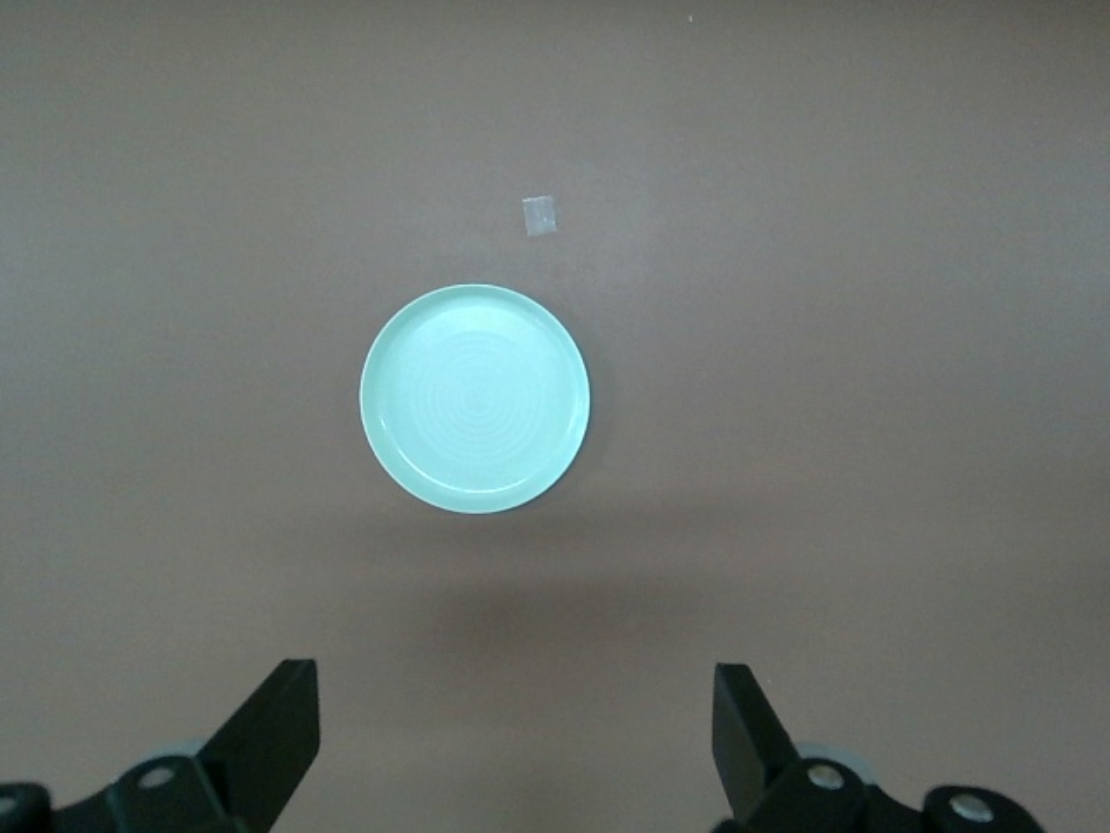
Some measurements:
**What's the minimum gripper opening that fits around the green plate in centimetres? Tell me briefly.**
About 18 cm, judging by the image.

